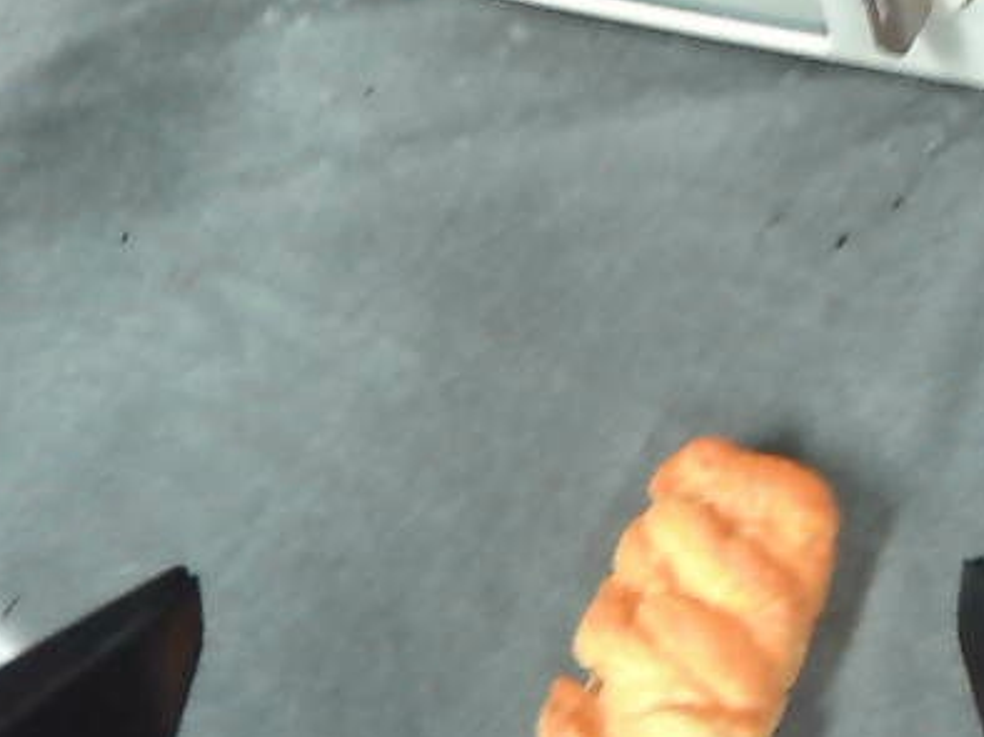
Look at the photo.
[INFO] required vertical TCP shift to the lumpy golden-orange bread, wrist frame: 11.0 cm down
[INFO] the lumpy golden-orange bread left/right of gripper: Right
[INFO] remaining gripper advance to the lumpy golden-orange bread: 14.4 cm
